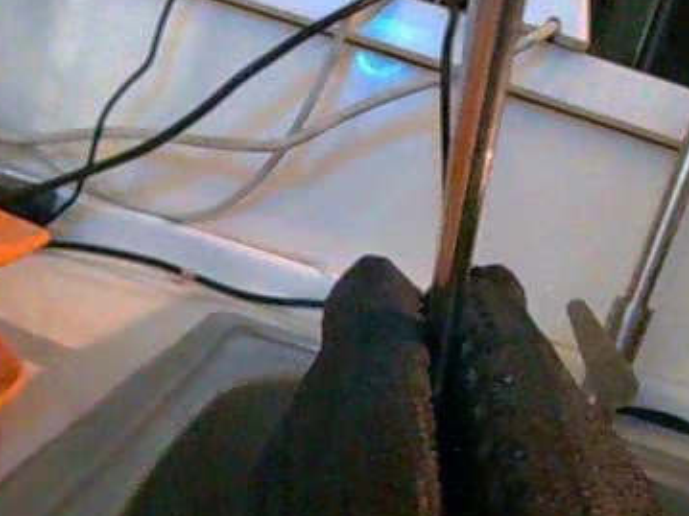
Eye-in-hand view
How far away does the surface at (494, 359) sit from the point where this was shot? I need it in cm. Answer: 7.3 cm
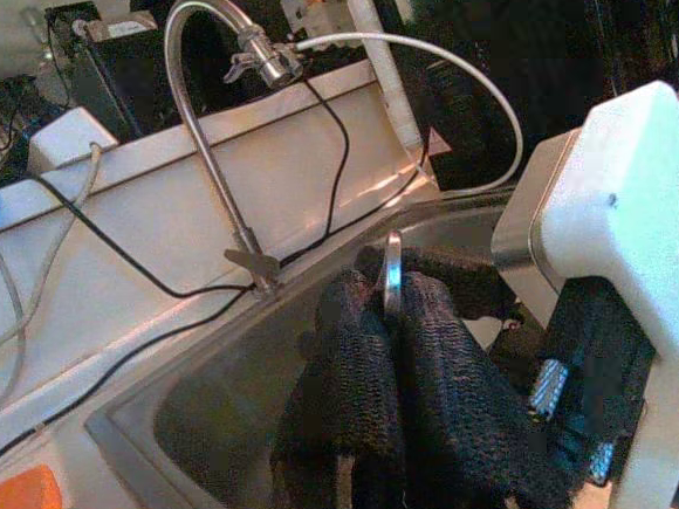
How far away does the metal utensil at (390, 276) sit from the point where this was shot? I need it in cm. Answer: 8.4 cm
